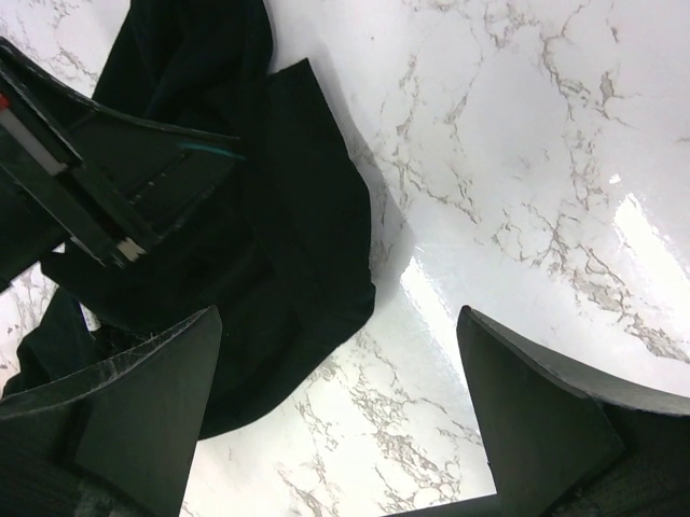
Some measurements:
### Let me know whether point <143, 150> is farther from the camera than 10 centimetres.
Yes

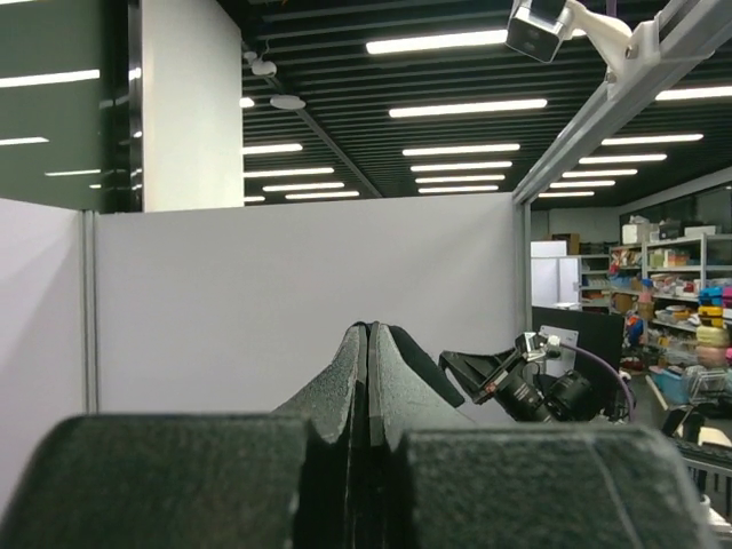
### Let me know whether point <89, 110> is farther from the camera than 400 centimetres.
No

